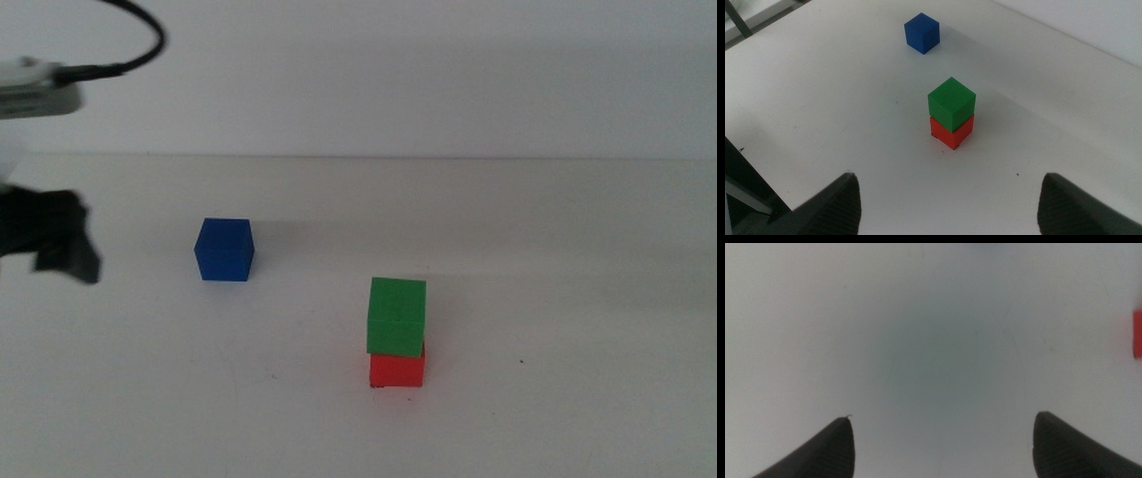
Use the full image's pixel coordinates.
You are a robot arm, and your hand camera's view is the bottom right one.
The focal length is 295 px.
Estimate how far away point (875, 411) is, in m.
0.299
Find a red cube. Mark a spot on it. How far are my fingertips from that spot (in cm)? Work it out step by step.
Where the fingertips would meet: at (942, 437), depth ≈ 11.9 cm
Red cube: at (1138, 334), depth ≈ 32.4 cm
Ahead = object depth - fingertip depth = 32.4 - 11.9 = 20.5 cm
Right of the fingertips ≈ 22.0 cm
Down from the fingertips ≈ -5.9 cm
Total distance = √(ahead² + right² + down²) = √(20.5² + 22.0² + (-5.9)²) = 30.6 cm
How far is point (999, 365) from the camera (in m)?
0.312
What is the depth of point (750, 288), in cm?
29.1
